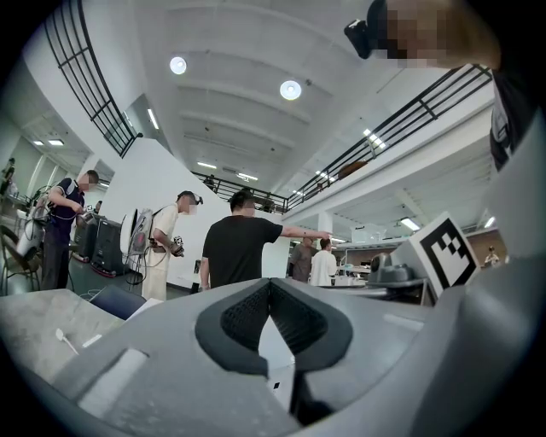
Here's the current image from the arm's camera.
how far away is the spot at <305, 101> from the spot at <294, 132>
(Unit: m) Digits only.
1.24
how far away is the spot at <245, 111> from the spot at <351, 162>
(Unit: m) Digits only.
3.95
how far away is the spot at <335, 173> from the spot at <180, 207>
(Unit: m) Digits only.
3.40
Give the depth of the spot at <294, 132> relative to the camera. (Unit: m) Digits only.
4.42
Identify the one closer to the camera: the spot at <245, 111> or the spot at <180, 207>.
spot at <180, 207>
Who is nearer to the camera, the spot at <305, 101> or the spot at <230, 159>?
spot at <305, 101>
